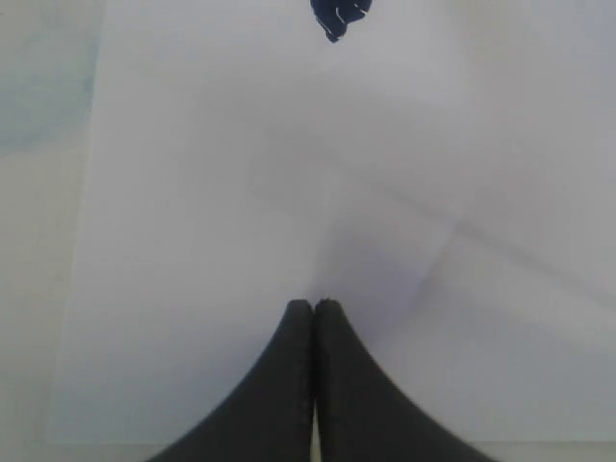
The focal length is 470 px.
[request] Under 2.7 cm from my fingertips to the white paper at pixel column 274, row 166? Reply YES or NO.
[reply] NO
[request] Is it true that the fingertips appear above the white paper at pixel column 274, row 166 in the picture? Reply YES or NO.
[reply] NO
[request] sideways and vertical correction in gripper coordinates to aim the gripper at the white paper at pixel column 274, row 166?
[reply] 1.1 cm to the left, then 3.4 cm up
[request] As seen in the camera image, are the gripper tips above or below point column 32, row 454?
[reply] above
